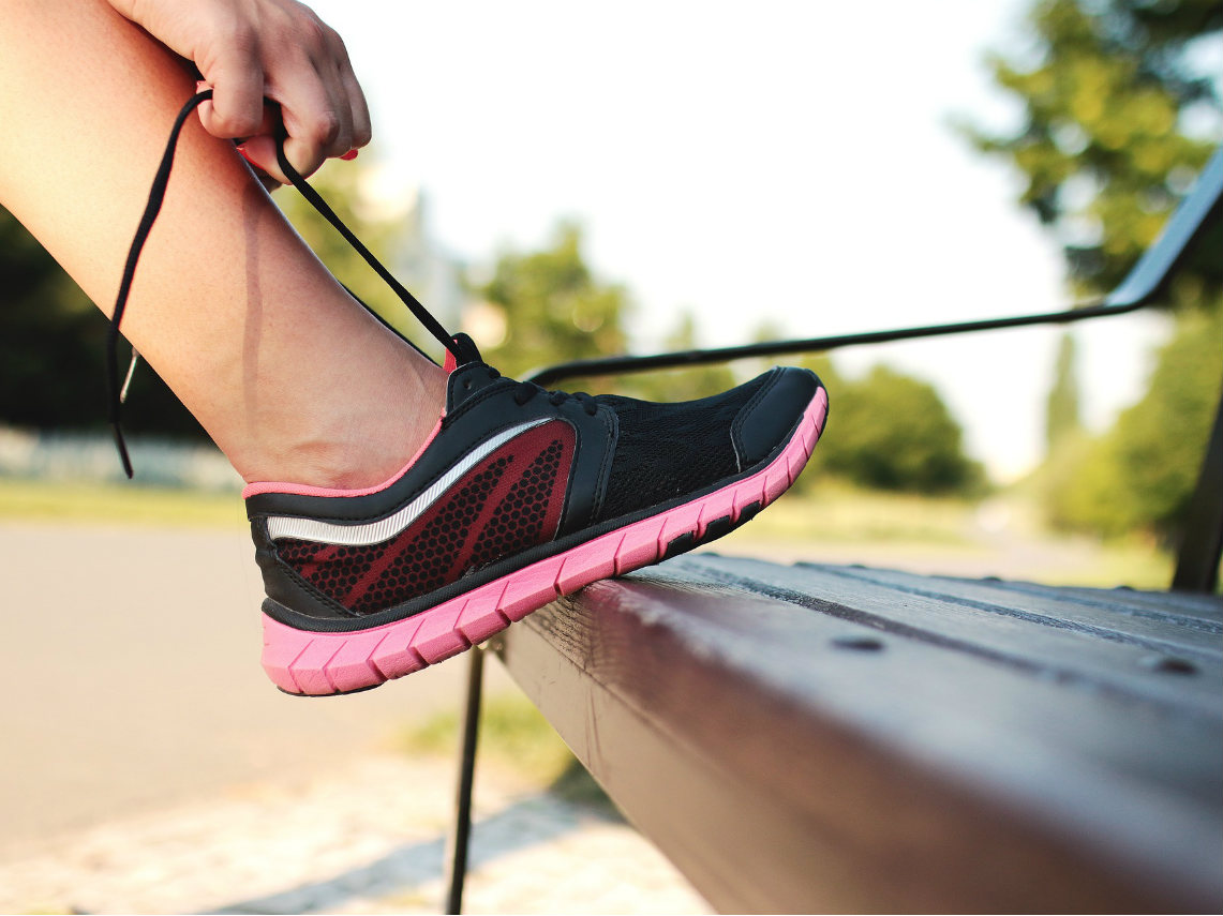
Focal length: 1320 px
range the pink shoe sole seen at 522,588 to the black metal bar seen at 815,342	401 mm
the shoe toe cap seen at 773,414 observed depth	605 mm
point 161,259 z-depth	532 mm
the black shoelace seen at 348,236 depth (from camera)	596 mm
